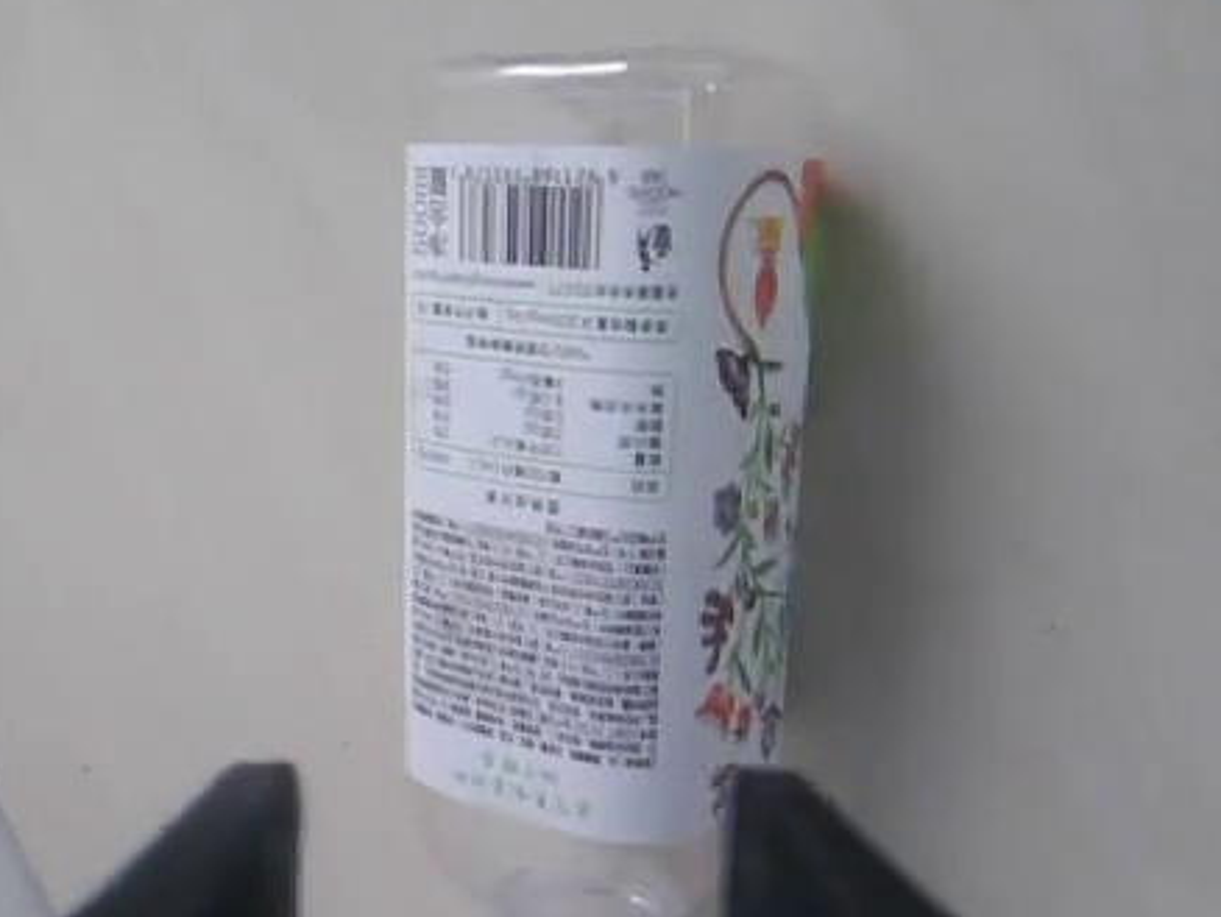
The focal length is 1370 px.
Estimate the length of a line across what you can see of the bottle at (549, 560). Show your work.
True size ≈ 6.8 cm
Edges: (401, 559), (791, 563)
Apparent size = √((791 − 401)² + (563 − 559)²) = 390 px
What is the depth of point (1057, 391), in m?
0.231
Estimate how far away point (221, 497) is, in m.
0.336
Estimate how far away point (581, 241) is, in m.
0.205
